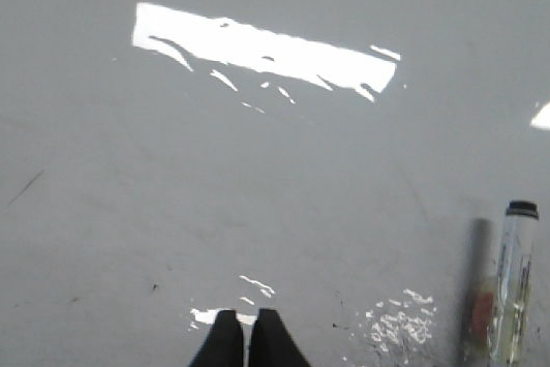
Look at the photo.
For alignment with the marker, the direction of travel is right.
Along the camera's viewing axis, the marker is 27.1 centimeters out.
